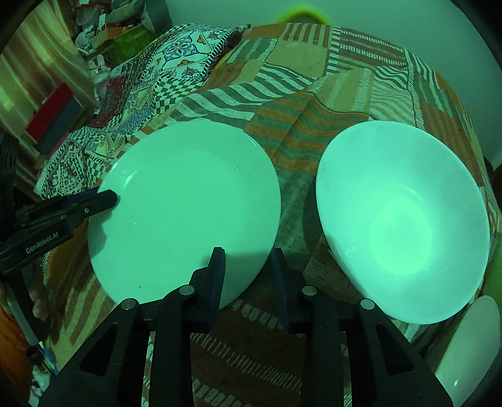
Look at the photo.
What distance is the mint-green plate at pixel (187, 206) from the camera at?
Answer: 15.4 centimetres
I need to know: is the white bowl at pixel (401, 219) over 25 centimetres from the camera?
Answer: No
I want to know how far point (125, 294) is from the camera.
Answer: 12.0 centimetres
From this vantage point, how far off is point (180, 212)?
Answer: 15.3 centimetres
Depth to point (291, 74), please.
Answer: 28.6 centimetres
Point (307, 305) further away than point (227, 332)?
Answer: No
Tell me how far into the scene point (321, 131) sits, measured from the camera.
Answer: 16.6 centimetres
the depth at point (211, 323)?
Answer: 6.6 centimetres
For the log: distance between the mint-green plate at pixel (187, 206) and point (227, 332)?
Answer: 10.1 centimetres
